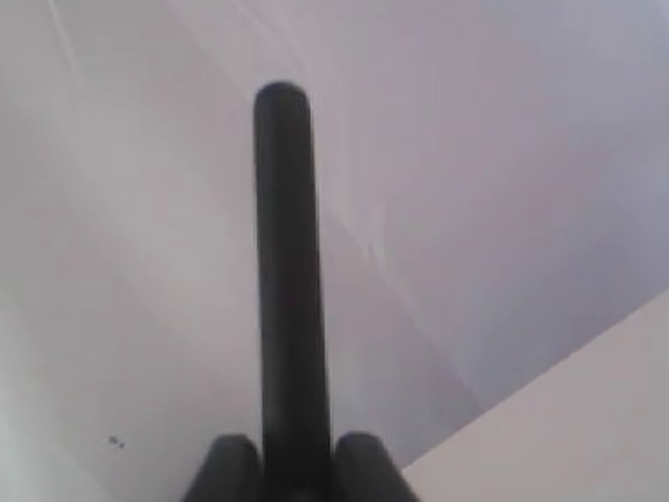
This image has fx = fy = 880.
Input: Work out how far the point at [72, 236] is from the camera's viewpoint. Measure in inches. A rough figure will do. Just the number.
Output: 22
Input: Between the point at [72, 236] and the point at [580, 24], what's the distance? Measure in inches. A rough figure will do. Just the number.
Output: 14
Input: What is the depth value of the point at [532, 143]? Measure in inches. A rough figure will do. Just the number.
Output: 23
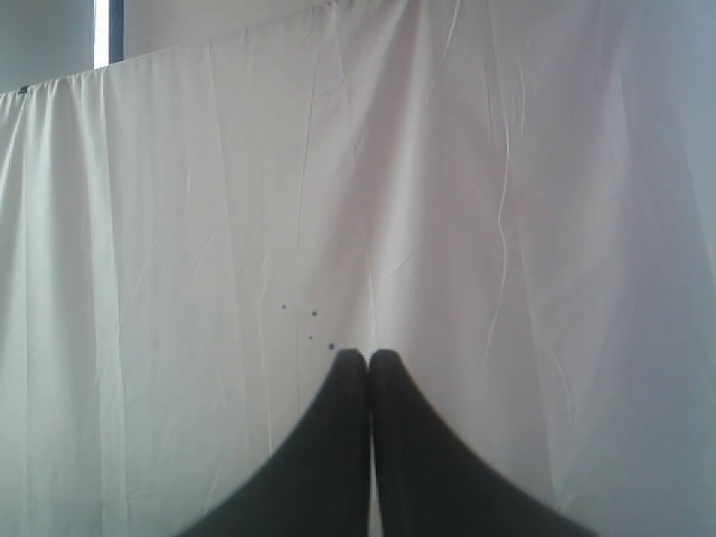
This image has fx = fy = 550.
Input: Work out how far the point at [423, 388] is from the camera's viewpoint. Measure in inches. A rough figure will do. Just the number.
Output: 34
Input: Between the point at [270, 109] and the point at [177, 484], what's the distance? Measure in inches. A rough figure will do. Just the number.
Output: 28
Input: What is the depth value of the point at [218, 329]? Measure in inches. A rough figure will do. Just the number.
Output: 40
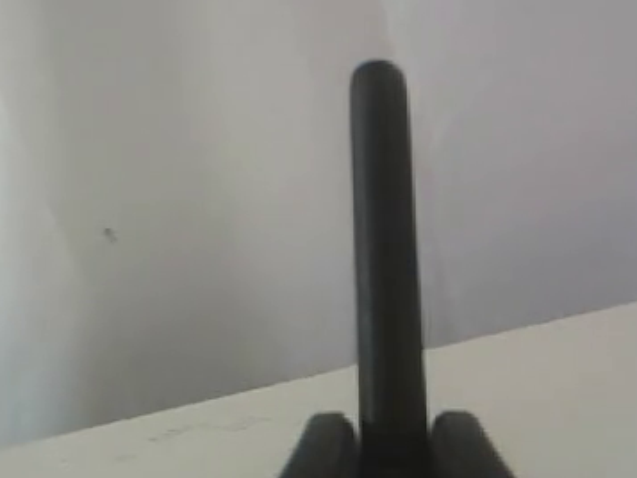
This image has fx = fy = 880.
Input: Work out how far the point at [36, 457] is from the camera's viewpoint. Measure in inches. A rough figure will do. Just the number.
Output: 22
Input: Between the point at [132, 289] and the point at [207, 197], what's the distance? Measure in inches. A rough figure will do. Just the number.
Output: 3
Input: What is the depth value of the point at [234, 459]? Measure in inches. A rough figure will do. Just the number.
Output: 20
